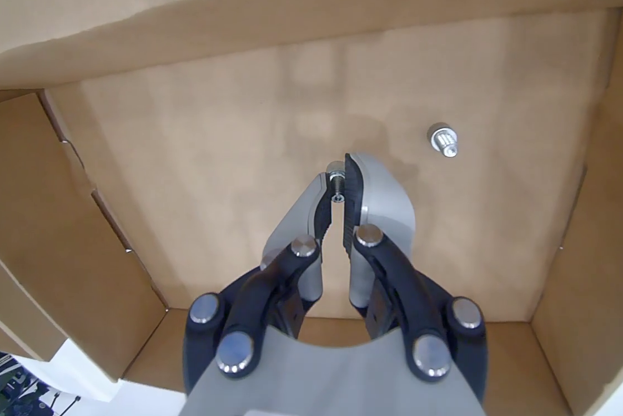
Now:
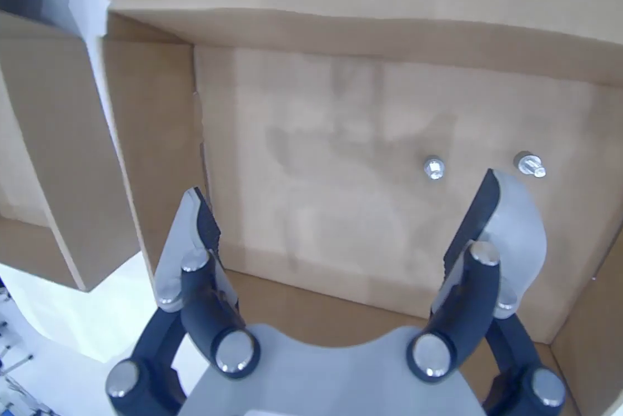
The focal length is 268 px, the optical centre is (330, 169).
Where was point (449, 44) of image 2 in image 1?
[265, 20]
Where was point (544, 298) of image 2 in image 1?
[510, 277]
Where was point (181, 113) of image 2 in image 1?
[49, 170]
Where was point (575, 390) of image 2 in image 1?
[560, 373]
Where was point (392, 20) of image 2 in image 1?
[143, 16]
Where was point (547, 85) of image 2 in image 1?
[440, 34]
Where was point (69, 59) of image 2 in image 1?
out of view
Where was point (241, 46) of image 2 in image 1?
[85, 77]
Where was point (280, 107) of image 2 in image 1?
[151, 134]
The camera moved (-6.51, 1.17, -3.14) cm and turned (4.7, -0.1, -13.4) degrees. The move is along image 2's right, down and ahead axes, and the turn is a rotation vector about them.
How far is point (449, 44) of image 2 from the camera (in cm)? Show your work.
In image 1: (265, 20)
Lens distortion: small
Without the rotation = (265, 20) rotated by (-4.7, 0.1, 13.4) degrees = (300, 37)
Parallax in x = 300 - 449 = -149 px
Pixels from centre = 300 - 330 = -30 px
Depth = (focal length * move right - pixels from centre * move ahead) / parallax = (268 * (-6.51) - (-30) * (-3.14)) / (-149) = (-1744.68 - 94.2) / (-149) = -1838.88 / (-149) = 12.3 cm
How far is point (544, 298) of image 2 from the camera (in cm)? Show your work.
In image 1: (510, 277)
Lens distortion: too large to triangulate
Depth ~ 19.6 cm
